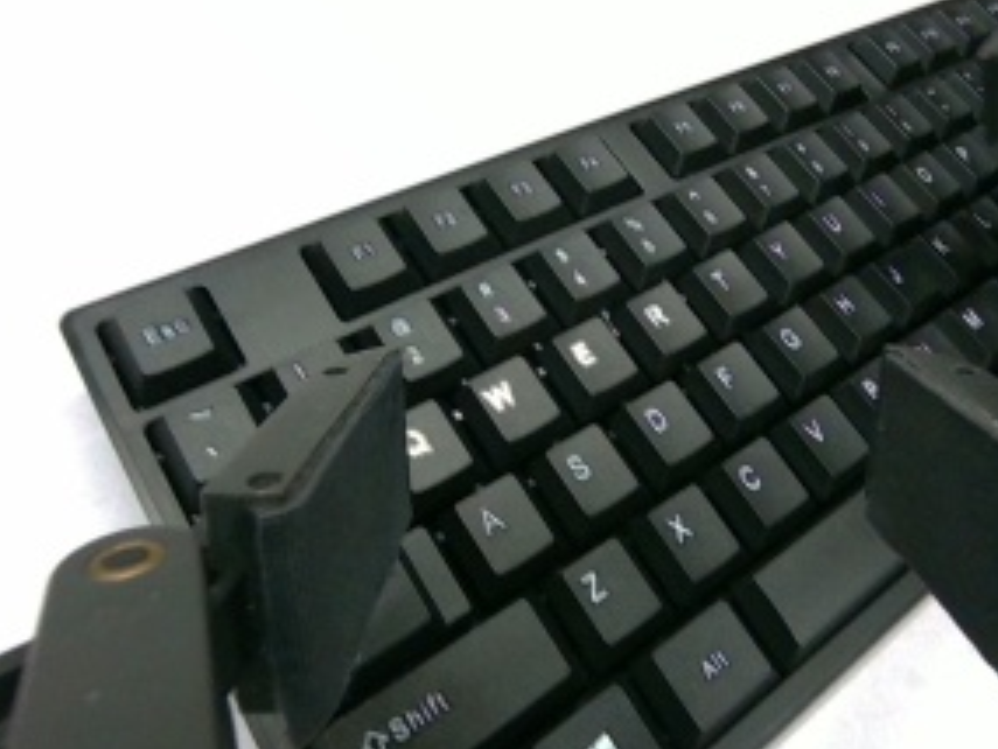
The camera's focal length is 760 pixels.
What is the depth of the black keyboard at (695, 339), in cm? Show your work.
Actual span ~ 13.4 cm
Endpoints: (618, 116), (817, 691)
Span in pixels = sqrt((817 - 618)**2 + (691 - 116)**2) = 608 px
Depth = focal length * actual span / span in pixels = 760 * 13.4 / 608 = 16.8 cm
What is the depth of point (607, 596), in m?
0.128
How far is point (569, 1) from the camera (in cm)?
24.1
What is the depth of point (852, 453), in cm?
15.3
